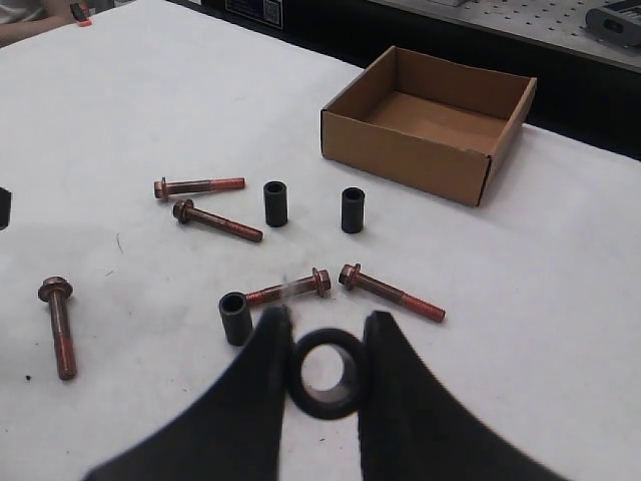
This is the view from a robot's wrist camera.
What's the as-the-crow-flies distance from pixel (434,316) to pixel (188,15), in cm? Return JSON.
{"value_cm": 56.6}

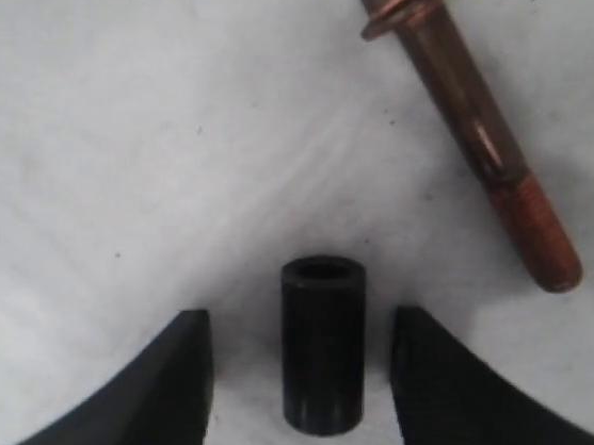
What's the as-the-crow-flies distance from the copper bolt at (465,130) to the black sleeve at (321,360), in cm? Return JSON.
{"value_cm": 5.4}

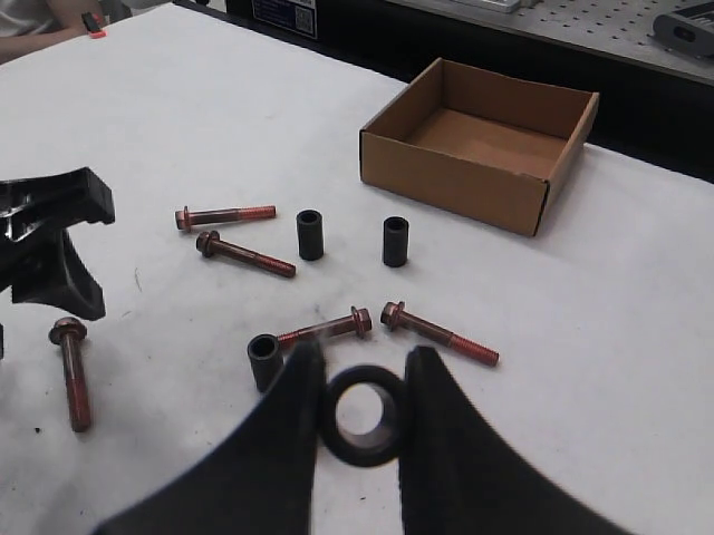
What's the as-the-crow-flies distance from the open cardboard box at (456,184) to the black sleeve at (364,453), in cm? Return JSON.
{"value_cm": 32.0}

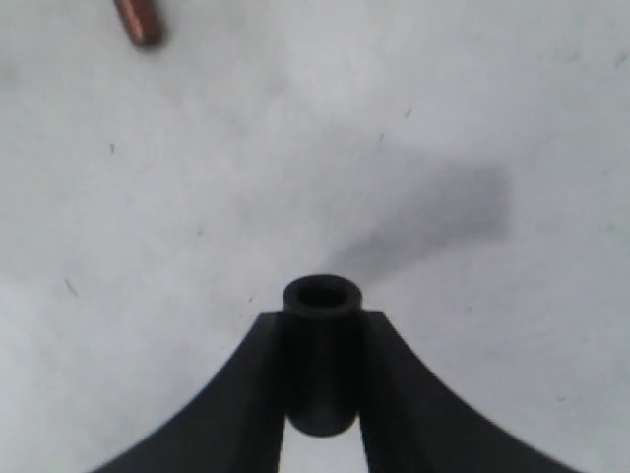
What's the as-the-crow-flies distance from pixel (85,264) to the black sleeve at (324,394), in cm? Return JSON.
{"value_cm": 7.5}

